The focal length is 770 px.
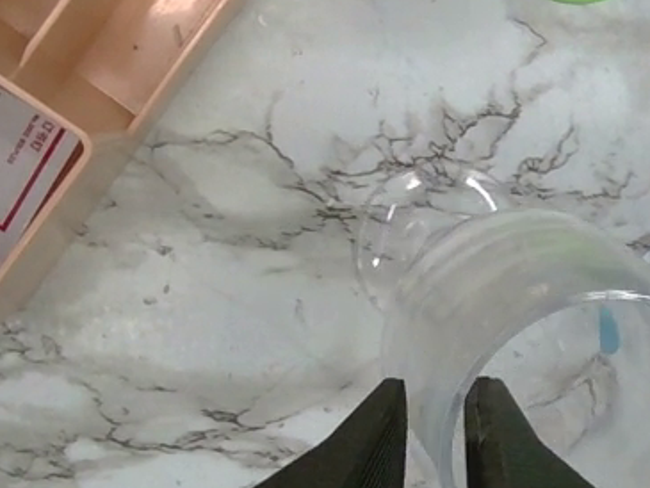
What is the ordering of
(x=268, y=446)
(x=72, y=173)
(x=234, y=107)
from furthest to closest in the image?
(x=268, y=446) → (x=234, y=107) → (x=72, y=173)

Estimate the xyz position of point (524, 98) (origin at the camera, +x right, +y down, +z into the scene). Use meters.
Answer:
(0.078, -0.057, 0.295)

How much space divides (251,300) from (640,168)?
0.165m

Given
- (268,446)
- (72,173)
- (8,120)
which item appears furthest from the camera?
(268,446)

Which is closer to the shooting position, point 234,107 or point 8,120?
point 8,120

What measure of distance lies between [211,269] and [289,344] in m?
0.042

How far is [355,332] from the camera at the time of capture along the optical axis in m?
0.310

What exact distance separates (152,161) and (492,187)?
0.126 meters

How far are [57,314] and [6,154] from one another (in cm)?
6.2

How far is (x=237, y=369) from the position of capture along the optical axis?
1.018 ft

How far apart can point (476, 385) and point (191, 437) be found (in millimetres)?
206

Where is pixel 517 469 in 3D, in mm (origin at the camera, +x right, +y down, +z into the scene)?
(24, 28, 91)

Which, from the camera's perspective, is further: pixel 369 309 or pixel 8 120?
pixel 369 309

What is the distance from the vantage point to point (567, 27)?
29.0 cm

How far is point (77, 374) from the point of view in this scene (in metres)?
0.308

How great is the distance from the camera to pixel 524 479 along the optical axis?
0.285 ft

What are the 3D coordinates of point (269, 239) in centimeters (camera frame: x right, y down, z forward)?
(-1.9, -0.1, 30.1)

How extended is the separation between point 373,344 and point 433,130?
88 mm

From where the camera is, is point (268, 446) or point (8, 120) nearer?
point (8, 120)

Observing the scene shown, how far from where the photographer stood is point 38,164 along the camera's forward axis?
0.900 ft

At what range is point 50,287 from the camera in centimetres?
30.0

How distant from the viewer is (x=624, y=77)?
295 millimetres

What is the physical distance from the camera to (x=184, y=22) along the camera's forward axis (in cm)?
27.4
